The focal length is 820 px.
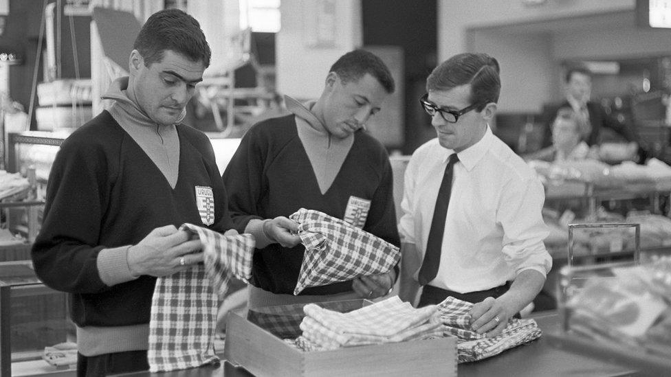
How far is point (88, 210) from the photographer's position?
2.05 meters

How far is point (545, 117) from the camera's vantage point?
9.94 m

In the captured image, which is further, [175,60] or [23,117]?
[23,117]

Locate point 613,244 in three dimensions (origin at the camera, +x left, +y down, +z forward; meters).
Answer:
(-1.55, 0.31, 4.55)

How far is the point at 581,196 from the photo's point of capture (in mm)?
4785

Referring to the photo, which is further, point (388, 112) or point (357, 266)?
point (388, 112)

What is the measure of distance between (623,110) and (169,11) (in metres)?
8.38

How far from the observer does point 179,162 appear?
7.34ft

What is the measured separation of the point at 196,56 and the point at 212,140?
58.3 inches

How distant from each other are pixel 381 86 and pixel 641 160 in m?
4.53

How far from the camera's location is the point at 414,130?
42.4ft

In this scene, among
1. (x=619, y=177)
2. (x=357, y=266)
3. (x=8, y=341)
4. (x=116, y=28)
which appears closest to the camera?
(x=357, y=266)

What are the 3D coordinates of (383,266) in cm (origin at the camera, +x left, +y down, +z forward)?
(-15, 24, 254)

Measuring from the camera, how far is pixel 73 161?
6.72 feet

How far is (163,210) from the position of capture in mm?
2141

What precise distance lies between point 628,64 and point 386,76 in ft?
29.8

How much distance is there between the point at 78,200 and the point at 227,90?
5.63 m

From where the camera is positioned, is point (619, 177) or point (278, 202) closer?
point (278, 202)

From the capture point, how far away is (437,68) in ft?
8.75

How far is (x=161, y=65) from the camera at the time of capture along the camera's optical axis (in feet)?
7.01

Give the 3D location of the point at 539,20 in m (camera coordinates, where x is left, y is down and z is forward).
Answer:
(-2.62, -2.17, 10.49)

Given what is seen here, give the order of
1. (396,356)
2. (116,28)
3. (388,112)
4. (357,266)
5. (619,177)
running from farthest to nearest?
(388,112)
(619,177)
(116,28)
(357,266)
(396,356)

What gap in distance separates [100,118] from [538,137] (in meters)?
9.35
